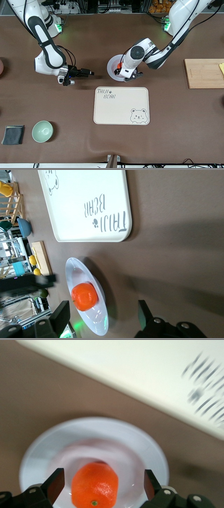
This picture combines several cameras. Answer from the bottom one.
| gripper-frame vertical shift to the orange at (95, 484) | 0.6 inches down |
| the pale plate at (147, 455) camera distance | 8.4 inches |
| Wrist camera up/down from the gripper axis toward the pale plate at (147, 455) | up |
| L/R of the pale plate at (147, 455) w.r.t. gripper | right |
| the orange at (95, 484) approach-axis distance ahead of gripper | 0.3 inches |
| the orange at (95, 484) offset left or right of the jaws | 0.5 inches left |
